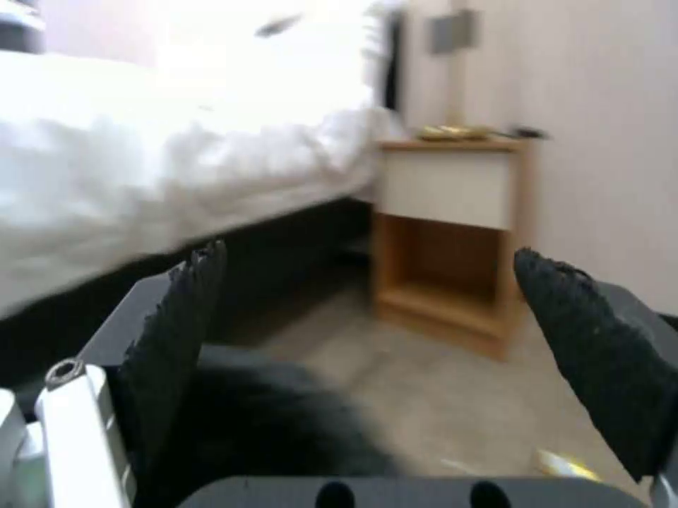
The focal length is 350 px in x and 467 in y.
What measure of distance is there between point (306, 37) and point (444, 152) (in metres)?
0.702

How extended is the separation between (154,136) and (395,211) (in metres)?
0.670

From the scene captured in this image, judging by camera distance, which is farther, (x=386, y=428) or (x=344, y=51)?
(x=344, y=51)

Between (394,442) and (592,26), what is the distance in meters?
1.059

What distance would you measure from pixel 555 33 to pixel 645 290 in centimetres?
64.3

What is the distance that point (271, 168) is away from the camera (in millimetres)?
755

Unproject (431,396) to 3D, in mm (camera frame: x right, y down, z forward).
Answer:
(221, 255, 822)

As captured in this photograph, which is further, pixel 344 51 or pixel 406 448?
pixel 344 51

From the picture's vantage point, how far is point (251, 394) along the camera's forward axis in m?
0.194

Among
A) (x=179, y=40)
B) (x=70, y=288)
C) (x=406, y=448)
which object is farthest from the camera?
(x=179, y=40)

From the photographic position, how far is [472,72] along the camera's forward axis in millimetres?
1214

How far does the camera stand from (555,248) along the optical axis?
113.8cm

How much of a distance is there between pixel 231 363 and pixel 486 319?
0.903 metres

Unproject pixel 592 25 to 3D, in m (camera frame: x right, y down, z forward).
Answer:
(0.745, -0.509, 1.004)

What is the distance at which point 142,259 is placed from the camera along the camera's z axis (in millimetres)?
568

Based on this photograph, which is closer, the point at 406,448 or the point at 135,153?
the point at 135,153

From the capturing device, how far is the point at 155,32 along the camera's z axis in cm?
166.8

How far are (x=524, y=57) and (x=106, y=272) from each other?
1239mm

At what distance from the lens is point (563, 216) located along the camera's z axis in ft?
3.660

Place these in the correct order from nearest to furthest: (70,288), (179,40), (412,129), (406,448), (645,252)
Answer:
(70,288)
(406,448)
(645,252)
(412,129)
(179,40)

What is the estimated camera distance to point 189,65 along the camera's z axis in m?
1.682

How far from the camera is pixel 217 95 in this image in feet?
2.242

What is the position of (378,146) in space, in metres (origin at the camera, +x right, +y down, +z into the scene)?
(0.116, -0.243, 1.019)
